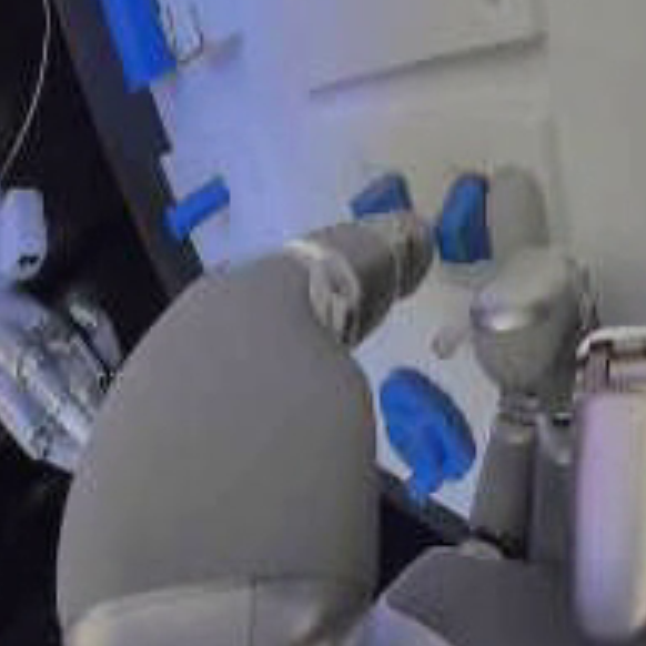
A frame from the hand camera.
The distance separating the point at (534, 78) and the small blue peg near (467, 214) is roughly 4 centimeters.
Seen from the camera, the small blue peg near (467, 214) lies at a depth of 12 centimeters.
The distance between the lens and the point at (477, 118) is 12 centimeters.
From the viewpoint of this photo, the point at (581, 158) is 10 centimeters away.
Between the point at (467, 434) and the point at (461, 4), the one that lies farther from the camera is the point at (467, 434).
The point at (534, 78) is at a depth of 10 centimeters.
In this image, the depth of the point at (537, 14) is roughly 9 centimeters.
